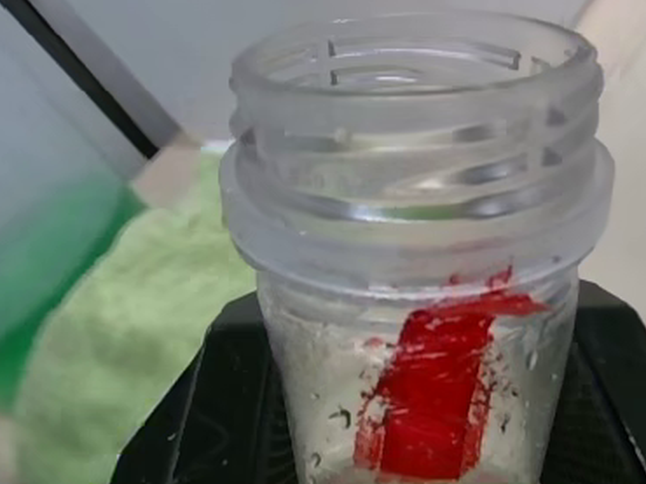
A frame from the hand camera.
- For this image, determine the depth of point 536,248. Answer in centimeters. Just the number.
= 6.2
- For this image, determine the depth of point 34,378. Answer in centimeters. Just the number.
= 34.6
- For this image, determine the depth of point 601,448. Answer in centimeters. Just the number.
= 6.2
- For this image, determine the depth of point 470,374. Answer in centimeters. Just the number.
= 6.5
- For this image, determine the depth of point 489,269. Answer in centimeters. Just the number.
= 6.1
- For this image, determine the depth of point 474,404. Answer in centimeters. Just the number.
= 6.7
